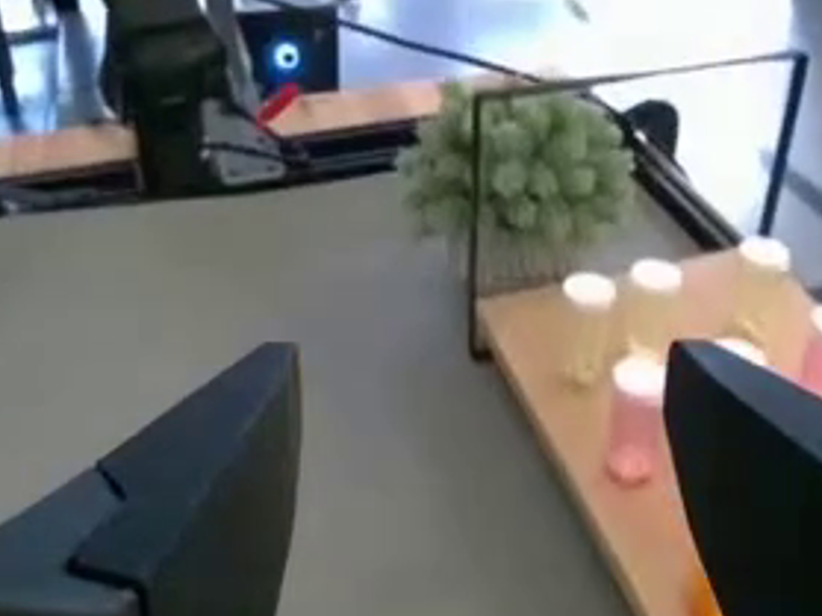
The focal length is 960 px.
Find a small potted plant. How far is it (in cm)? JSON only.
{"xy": [555, 160], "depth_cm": 58.4}
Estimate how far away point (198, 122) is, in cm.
71.4
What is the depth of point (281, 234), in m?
0.706
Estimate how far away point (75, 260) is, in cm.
67.9
